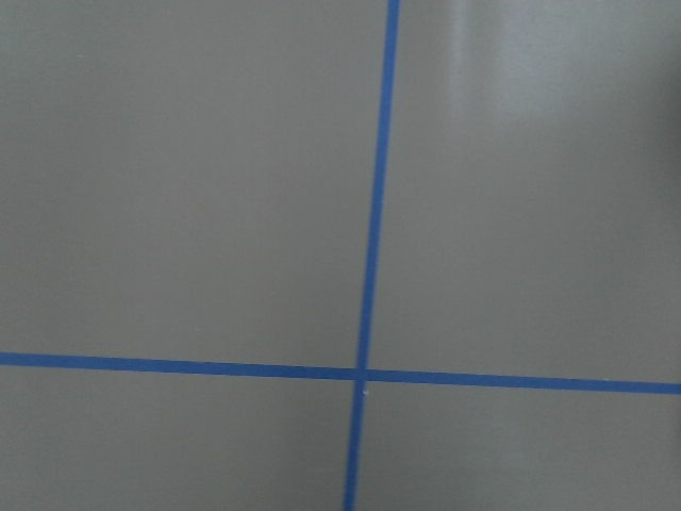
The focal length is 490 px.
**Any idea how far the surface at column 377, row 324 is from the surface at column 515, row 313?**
around 12.5 cm

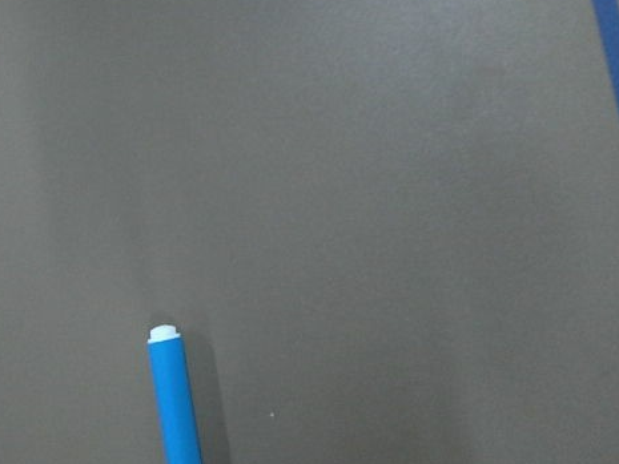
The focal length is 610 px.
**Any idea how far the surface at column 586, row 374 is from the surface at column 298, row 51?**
around 18.4 cm

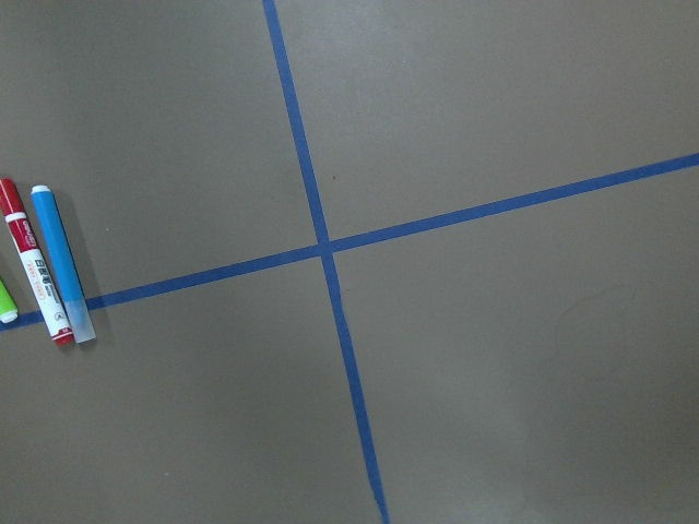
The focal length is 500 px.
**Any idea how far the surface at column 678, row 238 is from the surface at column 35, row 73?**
around 56.3 cm

